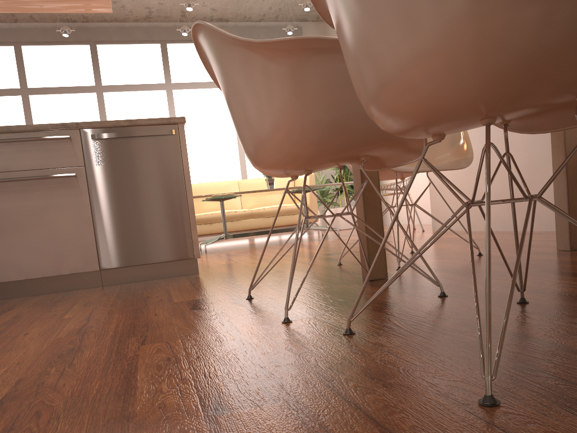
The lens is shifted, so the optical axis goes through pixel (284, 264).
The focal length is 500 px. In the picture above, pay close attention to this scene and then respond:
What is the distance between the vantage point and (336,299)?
1596 mm

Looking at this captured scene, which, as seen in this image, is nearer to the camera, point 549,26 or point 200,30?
point 549,26

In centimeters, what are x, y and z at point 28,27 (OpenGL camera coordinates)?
(-367, 339, -712)

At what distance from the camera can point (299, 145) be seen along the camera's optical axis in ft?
4.50

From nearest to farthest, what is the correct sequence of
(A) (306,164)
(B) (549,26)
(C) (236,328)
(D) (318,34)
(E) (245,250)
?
(B) (549,26) < (C) (236,328) < (A) (306,164) < (E) (245,250) < (D) (318,34)

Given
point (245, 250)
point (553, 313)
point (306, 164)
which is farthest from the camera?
point (245, 250)

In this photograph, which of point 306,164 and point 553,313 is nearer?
point 553,313

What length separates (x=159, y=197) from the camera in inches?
110

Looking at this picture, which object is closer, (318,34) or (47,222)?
(47,222)

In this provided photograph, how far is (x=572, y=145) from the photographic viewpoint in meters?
2.12

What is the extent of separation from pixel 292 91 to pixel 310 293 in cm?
73

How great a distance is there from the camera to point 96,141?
270 centimetres

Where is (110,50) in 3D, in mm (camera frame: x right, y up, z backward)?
(-2595, 3196, -7418)

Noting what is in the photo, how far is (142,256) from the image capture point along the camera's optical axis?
2802mm

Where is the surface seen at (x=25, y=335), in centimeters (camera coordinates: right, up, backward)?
(-81, -22, -156)

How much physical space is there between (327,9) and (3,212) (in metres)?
2.21

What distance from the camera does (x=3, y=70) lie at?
23.2 feet

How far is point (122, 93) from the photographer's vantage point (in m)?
7.51

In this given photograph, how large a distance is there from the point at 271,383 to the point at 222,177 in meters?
7.36

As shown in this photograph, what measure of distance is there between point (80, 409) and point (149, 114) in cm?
746

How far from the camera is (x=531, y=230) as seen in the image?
3.48ft

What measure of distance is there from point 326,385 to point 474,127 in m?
0.54

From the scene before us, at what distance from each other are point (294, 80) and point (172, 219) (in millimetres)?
1686
